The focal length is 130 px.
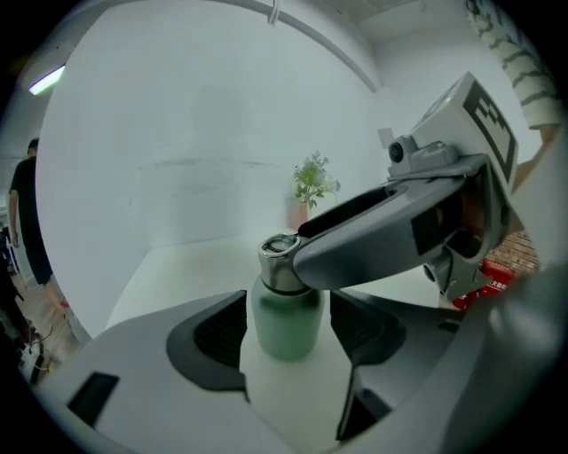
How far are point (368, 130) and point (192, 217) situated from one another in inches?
56.44

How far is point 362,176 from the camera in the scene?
37.55 inches

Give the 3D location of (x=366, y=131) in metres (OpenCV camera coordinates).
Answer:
(0.683, -0.815, 0.900)

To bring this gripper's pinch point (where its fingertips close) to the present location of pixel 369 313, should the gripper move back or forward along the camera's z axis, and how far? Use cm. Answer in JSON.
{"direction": "back", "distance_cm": 6.1}

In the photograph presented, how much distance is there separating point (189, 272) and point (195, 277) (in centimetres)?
3.1

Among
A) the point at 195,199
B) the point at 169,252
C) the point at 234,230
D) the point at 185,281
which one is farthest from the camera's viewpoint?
the point at 234,230

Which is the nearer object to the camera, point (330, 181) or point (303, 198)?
point (330, 181)

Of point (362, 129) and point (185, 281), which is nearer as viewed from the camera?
point (185, 281)

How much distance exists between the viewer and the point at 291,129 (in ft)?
1.76

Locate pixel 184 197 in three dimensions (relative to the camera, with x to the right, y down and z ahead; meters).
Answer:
(-0.341, -0.100, 0.381)

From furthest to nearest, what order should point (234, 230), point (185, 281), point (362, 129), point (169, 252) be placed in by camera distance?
point (362, 129)
point (234, 230)
point (169, 252)
point (185, 281)

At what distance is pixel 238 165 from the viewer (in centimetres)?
45.7

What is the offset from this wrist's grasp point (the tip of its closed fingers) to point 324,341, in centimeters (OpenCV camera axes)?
(4.3, 10.0, 3.2)

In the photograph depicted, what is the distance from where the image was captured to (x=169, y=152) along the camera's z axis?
1.051 feet

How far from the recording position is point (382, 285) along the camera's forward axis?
0.24 meters

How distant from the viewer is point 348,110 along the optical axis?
2.405ft

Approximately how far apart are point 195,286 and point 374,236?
310 millimetres

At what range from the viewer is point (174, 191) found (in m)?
0.36

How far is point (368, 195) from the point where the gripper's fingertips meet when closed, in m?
0.11

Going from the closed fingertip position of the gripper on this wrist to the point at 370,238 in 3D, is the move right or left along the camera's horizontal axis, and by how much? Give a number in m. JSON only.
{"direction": "right", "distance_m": 0.025}

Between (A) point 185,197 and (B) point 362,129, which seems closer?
(A) point 185,197

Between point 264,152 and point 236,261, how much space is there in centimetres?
42.7

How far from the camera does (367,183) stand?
1020 millimetres

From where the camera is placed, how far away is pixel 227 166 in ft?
1.43

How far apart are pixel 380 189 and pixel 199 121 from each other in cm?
55.8

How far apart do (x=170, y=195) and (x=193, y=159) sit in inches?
5.58

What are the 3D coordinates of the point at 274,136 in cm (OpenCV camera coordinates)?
(-4.8, -38.3, 50.5)
